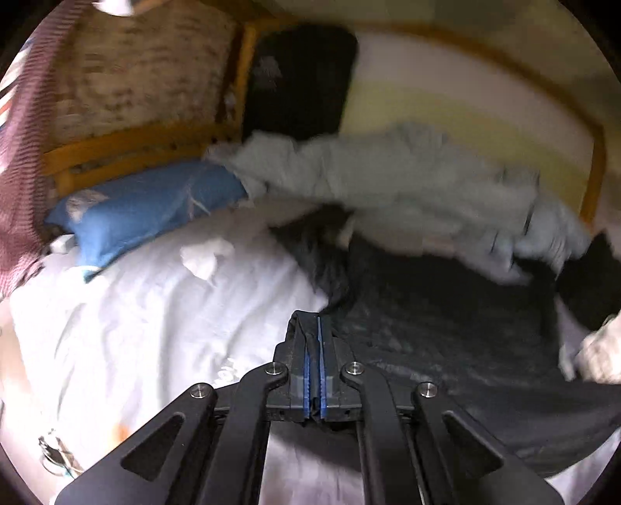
[request] I need to know which of the spot at (x=446, y=121) and the spot at (x=225, y=220) is farther from the camera.
[reply] spot at (x=446, y=121)
[request] Find how much deeper the spot at (x=453, y=330) is than the spot at (x=457, y=359) in this image. Answer in mm. Number only.
[reply] 62
[request] how far is the spot at (x=385, y=322) from the spot at (x=453, y=330) in real life
Answer in mm. Number only.
[reply] 131
[request] Is it the spot at (x=385, y=322) or the spot at (x=312, y=102) that's closer to the camera?
[reply] spot at (x=385, y=322)
